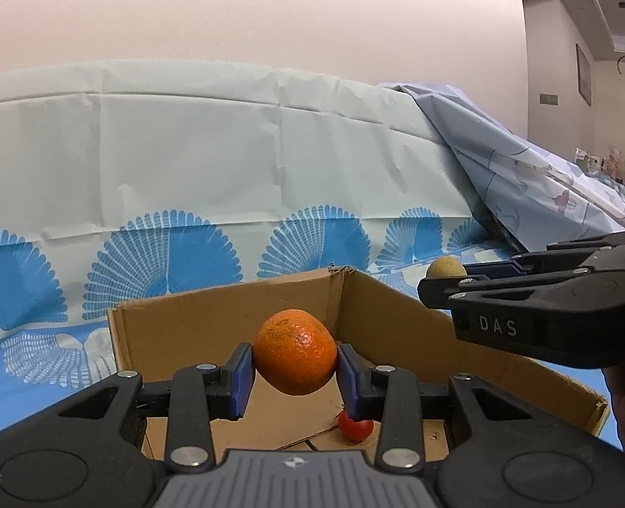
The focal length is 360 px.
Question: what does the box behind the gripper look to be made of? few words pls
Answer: brown cardboard

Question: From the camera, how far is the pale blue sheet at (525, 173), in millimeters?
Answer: About 851 mm

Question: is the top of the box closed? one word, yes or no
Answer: no

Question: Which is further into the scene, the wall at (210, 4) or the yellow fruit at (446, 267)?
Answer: The wall

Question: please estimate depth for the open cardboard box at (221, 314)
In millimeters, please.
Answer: About 367 mm

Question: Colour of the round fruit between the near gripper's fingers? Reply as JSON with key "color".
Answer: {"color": "orange"}

